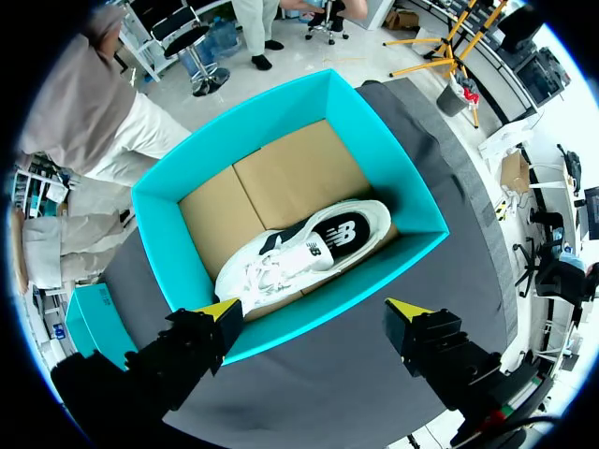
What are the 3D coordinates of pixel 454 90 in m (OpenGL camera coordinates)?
(1.084, 1.085, -0.930)

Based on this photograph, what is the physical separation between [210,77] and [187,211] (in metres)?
1.598

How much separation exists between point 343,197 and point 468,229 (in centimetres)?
31.9

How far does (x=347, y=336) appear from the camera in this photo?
33.9 centimetres

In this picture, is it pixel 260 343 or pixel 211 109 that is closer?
pixel 260 343

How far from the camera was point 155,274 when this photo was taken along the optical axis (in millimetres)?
198

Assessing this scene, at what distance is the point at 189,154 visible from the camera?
24.1 cm

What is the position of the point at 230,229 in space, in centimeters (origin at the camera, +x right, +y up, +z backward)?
(-15.4, 0.1, -33.9)

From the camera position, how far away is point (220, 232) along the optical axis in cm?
33.8

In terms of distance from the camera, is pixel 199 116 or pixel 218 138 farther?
pixel 199 116

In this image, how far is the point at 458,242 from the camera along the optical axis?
35.9cm

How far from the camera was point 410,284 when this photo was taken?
349mm

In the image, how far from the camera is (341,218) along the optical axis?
29.9 centimetres

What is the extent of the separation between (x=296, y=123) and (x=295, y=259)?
0.825 ft

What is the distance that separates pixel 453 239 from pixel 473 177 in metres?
0.191

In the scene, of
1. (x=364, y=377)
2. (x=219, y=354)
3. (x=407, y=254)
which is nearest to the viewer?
(x=219, y=354)

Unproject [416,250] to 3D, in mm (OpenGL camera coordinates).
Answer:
(131, -26, -230)

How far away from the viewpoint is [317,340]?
13.24 inches

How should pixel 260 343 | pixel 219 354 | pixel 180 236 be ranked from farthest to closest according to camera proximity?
pixel 180 236 > pixel 260 343 > pixel 219 354

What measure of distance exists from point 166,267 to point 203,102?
5.389ft

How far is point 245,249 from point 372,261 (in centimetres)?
20.6

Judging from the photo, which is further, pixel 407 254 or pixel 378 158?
pixel 378 158

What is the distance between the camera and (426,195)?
0.737 ft
